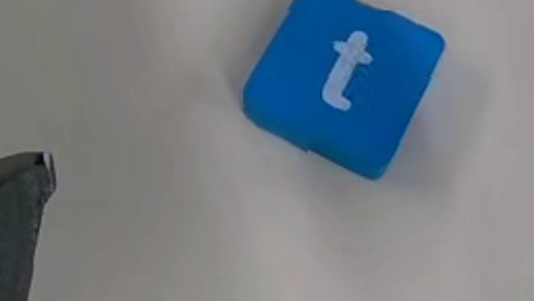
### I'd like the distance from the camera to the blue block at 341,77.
It's 17.8 cm away.

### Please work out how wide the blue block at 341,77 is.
That'd be about 3.5 cm.

